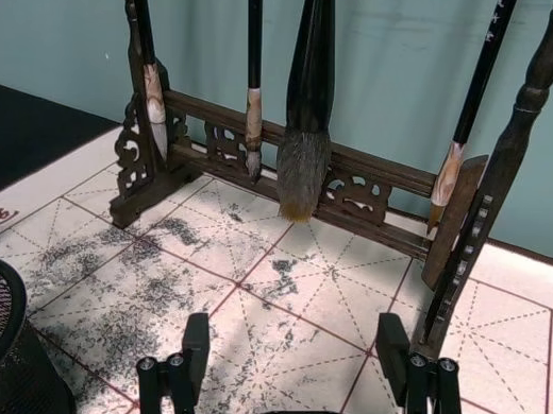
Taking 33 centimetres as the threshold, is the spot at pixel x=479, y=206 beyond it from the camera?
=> No
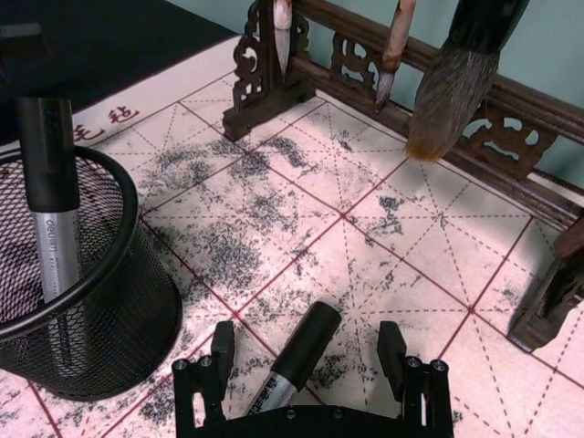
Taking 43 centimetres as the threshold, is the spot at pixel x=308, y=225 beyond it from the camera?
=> No
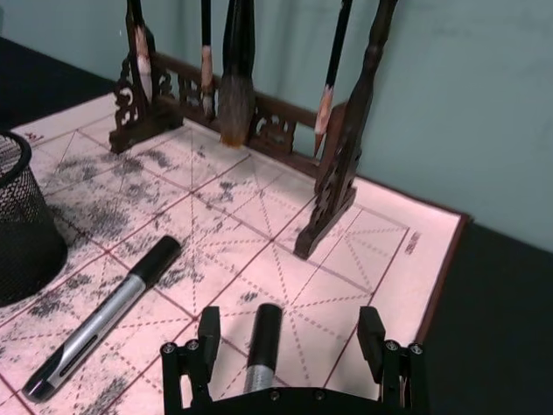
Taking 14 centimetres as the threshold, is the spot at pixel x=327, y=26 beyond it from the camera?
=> Yes
